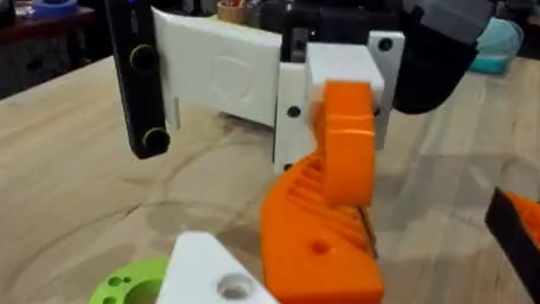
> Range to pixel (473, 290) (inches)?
13.1 inches
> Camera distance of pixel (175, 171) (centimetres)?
45.6 centimetres
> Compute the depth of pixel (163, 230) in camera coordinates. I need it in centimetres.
38.0 centimetres
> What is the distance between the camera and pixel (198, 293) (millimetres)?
104 millimetres
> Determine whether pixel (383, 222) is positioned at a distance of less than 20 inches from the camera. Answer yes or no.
Yes
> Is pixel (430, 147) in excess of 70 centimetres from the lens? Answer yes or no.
No
